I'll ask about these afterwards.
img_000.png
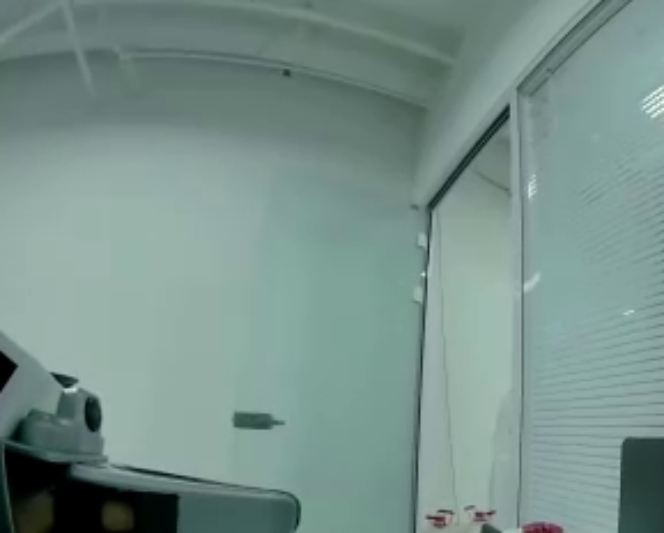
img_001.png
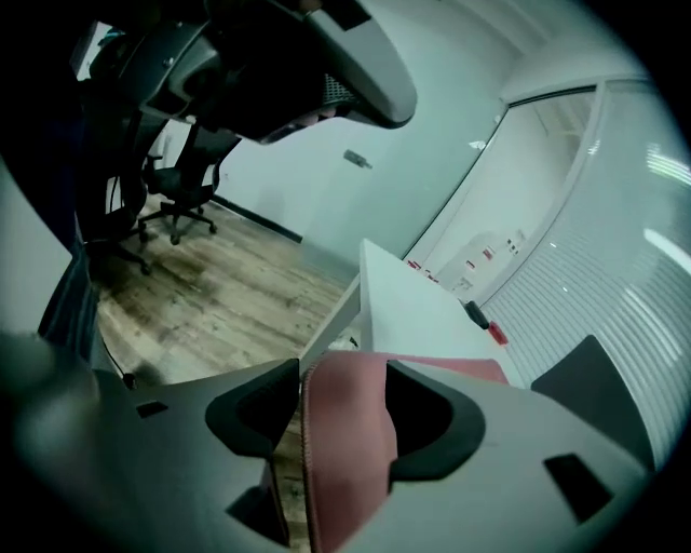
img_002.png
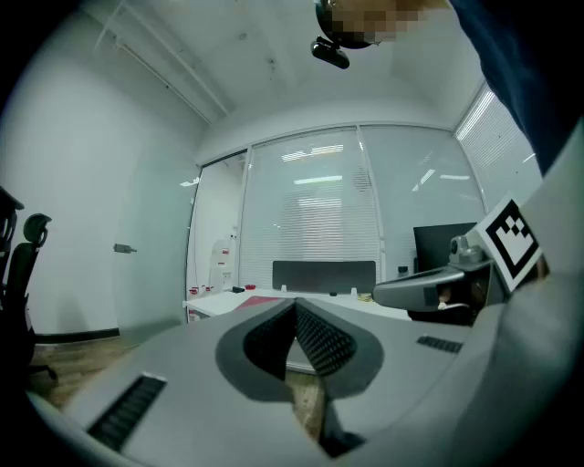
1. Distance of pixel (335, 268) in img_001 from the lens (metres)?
1.71
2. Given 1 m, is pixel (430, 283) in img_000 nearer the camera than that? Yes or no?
no
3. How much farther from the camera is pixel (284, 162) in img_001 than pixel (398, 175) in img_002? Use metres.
0.26
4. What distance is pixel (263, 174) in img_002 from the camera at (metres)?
1.41
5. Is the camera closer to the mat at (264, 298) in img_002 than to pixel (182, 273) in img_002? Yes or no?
yes
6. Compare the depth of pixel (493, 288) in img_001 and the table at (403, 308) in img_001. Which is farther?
pixel (493, 288) in img_001
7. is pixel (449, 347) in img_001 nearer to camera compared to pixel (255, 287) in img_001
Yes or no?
yes
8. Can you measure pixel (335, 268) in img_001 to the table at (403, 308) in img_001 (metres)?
1.48
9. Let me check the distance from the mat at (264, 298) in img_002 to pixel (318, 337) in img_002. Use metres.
0.92
